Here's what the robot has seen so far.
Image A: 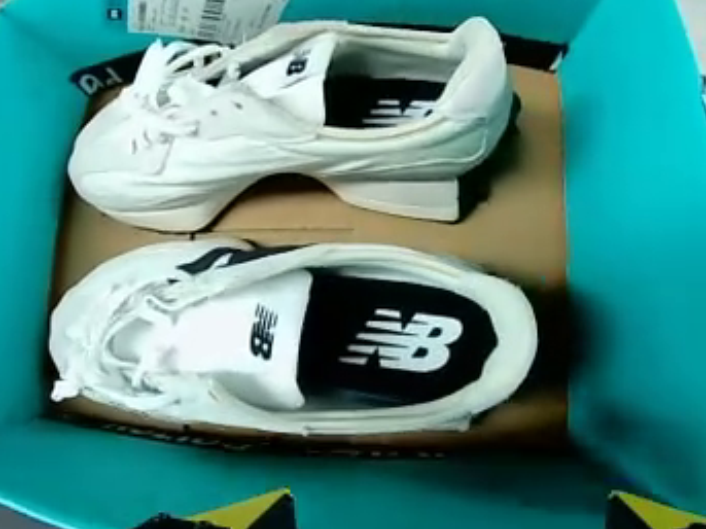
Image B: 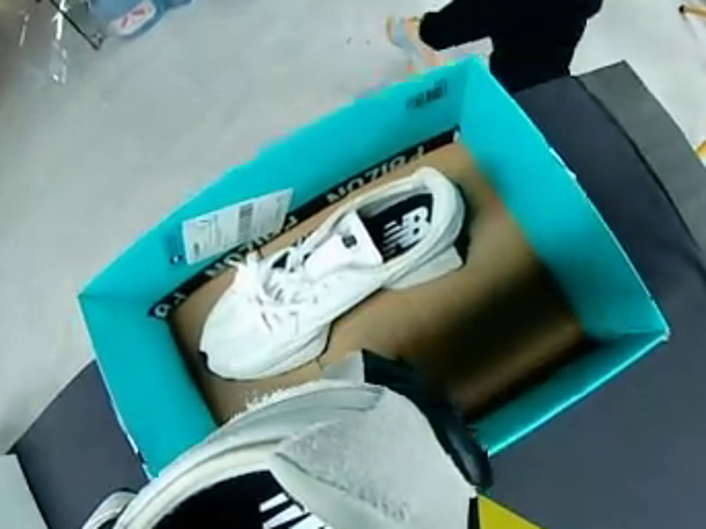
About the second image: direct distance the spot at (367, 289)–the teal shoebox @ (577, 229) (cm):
18
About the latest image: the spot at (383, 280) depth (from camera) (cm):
36
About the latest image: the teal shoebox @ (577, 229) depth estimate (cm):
31
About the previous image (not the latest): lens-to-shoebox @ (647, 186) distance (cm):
16
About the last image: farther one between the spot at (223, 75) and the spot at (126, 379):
spot at (223, 75)
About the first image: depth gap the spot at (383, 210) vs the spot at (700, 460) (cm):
16
